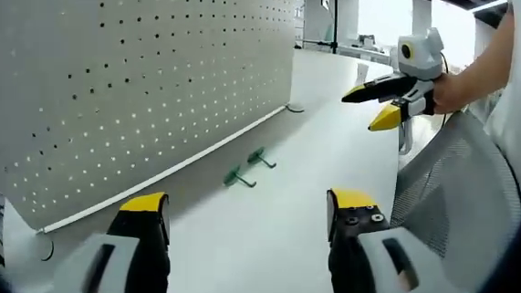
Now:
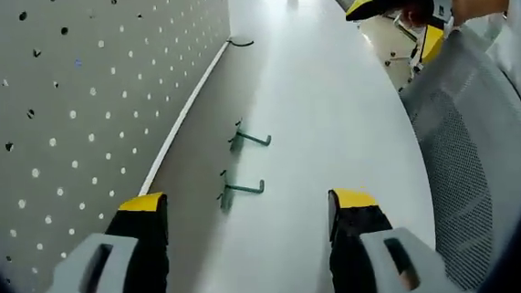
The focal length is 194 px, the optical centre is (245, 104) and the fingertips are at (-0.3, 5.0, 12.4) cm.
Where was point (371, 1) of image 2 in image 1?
[364, 89]
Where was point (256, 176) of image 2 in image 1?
[254, 179]
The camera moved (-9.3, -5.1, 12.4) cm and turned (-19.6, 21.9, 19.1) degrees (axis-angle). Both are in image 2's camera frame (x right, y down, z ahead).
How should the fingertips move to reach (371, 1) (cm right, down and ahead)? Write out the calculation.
Same point in image 1: (364, 89)
Lens distortion: too large to triangulate
Depth ≈ 17.3 cm
Right of the camera ≈ 15.3 cm
Down from the camera ≈ -12.5 cm
Offset = (right, down, depth) − fingertips = (15.3, -12.5, 17.3) − (-0.3, 5.0, 12.4) = (15.6, -17.5, 4.9) cm
If I closed now, would that point be between the fingertips? no
